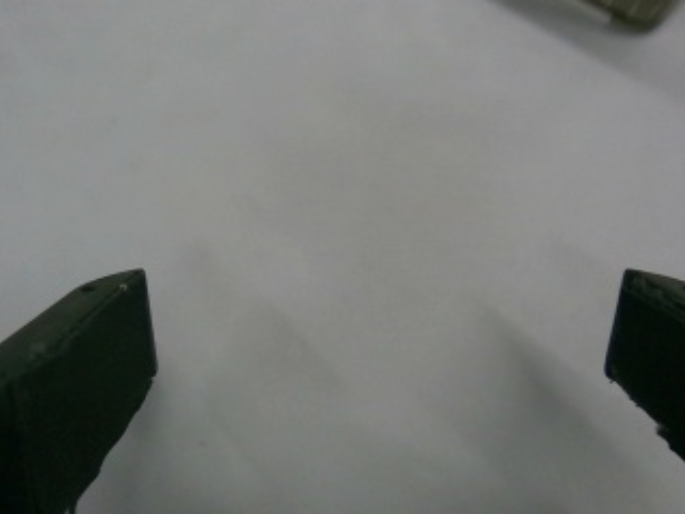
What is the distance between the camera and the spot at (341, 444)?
About 10.6 centimetres

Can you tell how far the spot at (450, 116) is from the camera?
About 14.7 centimetres

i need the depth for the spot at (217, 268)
About 12.4 centimetres

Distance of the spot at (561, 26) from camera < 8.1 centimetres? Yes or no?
No

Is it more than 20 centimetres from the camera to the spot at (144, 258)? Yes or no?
No

